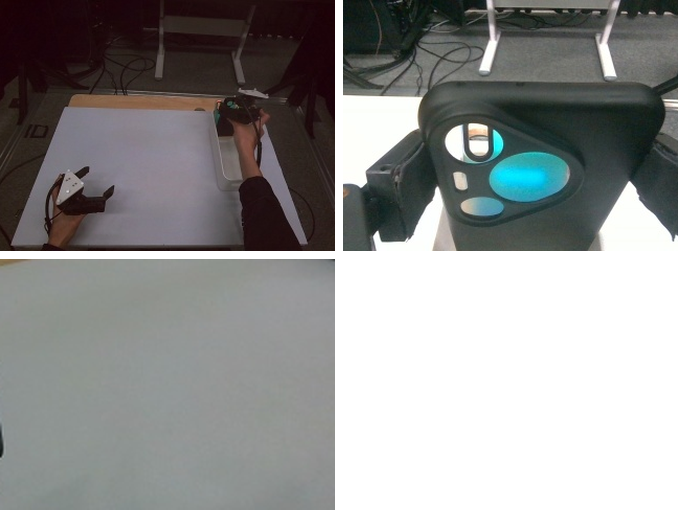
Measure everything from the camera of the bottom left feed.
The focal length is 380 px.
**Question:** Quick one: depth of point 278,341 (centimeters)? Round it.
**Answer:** around 29 cm

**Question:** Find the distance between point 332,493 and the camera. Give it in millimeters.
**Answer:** around 191 mm

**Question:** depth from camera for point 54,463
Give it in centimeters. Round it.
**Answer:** around 20 cm

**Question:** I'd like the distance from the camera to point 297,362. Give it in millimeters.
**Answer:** around 272 mm

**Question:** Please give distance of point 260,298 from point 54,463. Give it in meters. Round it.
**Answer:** around 0.24 m

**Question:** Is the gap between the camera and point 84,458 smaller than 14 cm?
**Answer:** no

